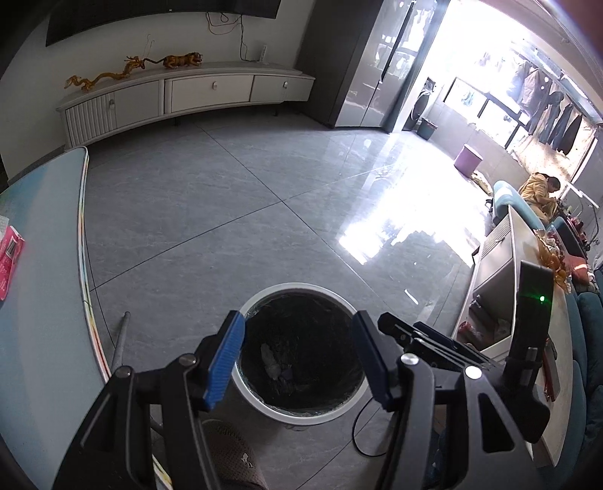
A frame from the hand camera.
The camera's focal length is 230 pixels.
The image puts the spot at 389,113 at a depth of 2026mm.
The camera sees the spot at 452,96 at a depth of 2402mm.
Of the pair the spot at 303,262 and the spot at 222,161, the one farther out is the spot at 222,161.
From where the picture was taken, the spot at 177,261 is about 671mm away.
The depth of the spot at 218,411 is 449mm.
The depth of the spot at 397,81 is 1657mm.
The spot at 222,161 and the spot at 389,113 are 1983mm apart.
